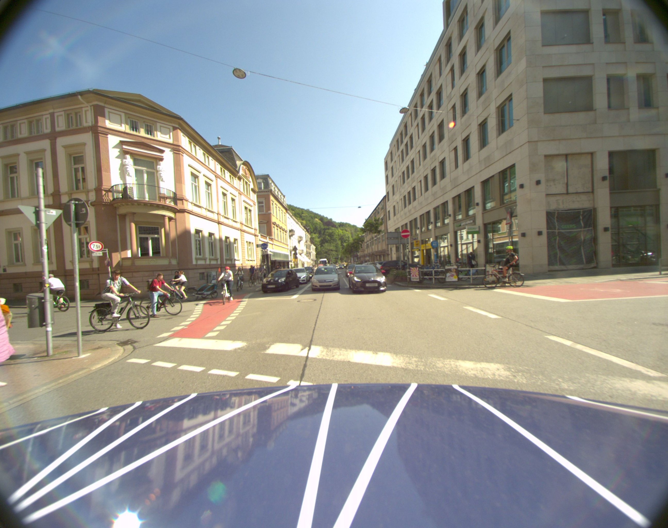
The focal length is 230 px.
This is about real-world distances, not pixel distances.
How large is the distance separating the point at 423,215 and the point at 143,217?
32.0 metres

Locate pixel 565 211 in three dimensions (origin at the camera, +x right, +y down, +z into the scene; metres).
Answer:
(15.29, -3.67, 15.57)

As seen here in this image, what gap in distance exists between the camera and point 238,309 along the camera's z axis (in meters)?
9.91

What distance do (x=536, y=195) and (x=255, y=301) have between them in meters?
18.7

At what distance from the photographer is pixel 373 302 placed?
9.45 metres

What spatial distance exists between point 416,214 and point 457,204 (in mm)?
11809

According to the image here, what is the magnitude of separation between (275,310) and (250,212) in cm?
2477

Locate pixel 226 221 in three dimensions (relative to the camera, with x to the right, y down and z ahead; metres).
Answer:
(-10.78, -4.53, 23.32)

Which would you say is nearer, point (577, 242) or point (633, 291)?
point (633, 291)

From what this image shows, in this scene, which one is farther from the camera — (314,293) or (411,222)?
(411,222)

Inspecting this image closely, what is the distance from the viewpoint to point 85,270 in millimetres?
14131

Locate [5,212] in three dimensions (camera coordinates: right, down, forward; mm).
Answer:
(-21089, -3437, 14989)

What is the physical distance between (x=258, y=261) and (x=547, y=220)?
1158 inches

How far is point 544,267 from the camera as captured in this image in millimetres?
15425

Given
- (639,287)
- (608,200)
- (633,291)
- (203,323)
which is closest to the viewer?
(203,323)

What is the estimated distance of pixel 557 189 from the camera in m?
15.6

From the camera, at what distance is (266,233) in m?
40.3

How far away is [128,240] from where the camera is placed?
14569mm

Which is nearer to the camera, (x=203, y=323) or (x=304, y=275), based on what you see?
(x=203, y=323)

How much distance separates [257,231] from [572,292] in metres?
31.2

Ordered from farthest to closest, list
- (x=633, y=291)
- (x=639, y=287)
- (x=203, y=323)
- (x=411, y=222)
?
(x=411, y=222)
(x=639, y=287)
(x=633, y=291)
(x=203, y=323)

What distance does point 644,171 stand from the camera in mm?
15430

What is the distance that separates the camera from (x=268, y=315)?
808cm
